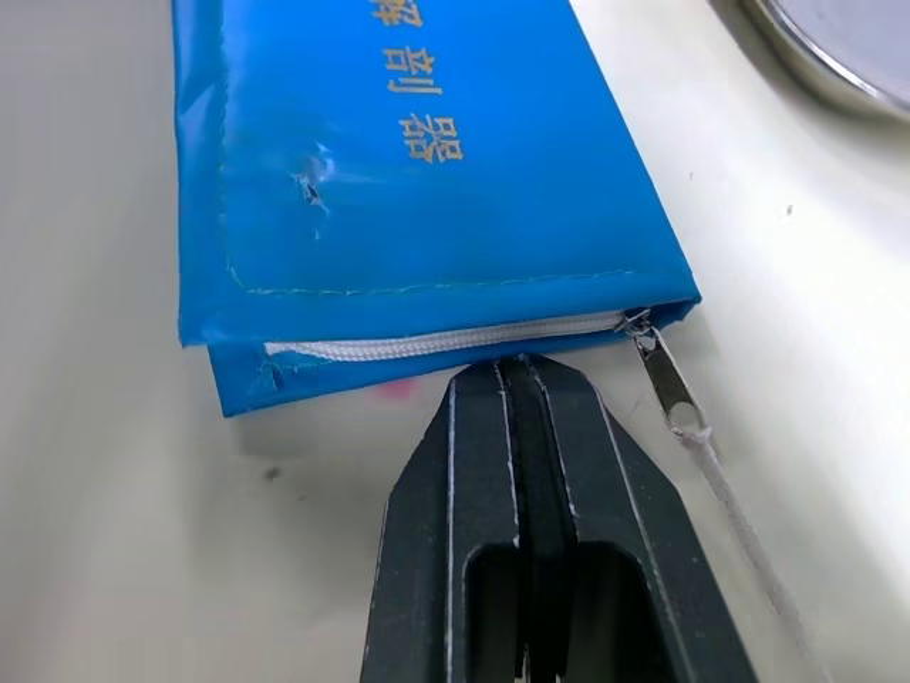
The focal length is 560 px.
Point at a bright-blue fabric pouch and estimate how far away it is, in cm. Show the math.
Location: (408, 171)
Edge pixels: (180, 208), (658, 199)
Apparent size = √((658 − 180)² + (208 − 199)²) = 478 px
Real size ≈ 8.4 cm
Depth = focal length × real size / apparent size = 560 × 8.4 / 478 = 9.8 cm
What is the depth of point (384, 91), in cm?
10.4
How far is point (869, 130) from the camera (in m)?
0.143
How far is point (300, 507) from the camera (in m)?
0.087
